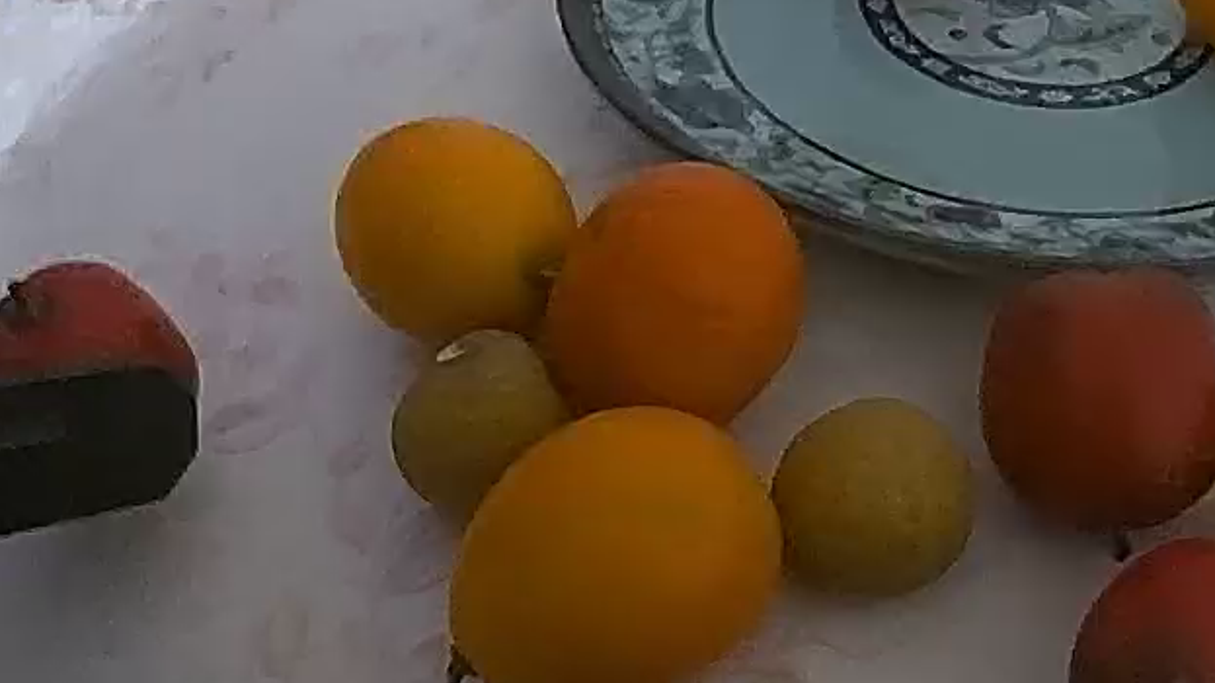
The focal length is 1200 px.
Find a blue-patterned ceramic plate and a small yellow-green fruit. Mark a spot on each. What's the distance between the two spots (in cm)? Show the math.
Blue-patterned ceramic plate: at (1022, 112), depth ≈ 18.5 cm
Small yellow-green fruit: at (870, 490), depth ≈ 13.4 cm
Gap in the image plane ≈ 7.2 cm
Depth gap = 18.5 − 13.4 = 5.1 cm
Total distance = √(gap in the image plane² + depth gap²) = √(7.2² + 5.1²) = 8.8 cm
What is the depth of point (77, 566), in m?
0.168
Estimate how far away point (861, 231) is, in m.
0.154
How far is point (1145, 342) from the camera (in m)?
0.127
